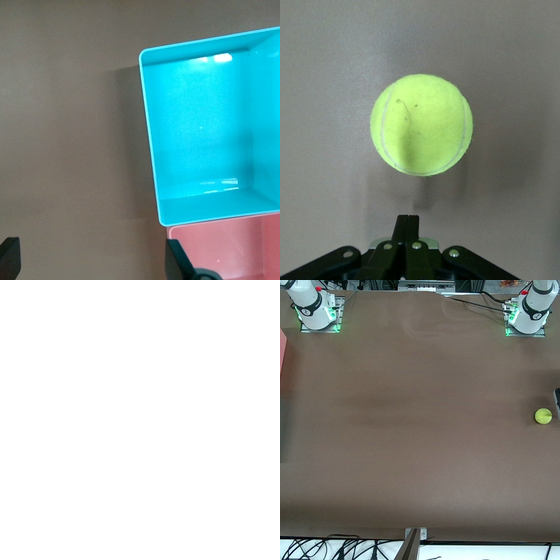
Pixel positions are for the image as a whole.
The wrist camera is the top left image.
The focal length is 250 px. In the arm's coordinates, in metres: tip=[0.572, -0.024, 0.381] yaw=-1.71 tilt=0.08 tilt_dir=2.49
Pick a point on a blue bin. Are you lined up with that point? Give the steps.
Blue bin: pixel (206, 128)
Where the gripper would land: (111, 149)
Gap right in the picture: about 0.200 m
Gap up in the picture: about 0.044 m
Picture right, in the arm's axes = (cos(yaw), sin(yaw)) = (cos(-1.71), sin(-1.71)) = (-0.139, -0.990)
Picture up, in the arm's axes = (-sin(yaw), cos(yaw)) = (0.990, -0.139)
Move = gap right * picture right + gap up * picture up = 0.200 * (-0.139, -0.990) + 0.044 * (0.990, -0.139) = (0.016, -0.204) m
Target = tip + move = (0.572, -0.024) + (0.016, -0.204) = (0.588, -0.228) m
Length of the move = sqrt(0.016^2 + (-0.204)^2) = 0.205 m
Lined up (within 0.02 m)? 0.205 >= 0.02, so no
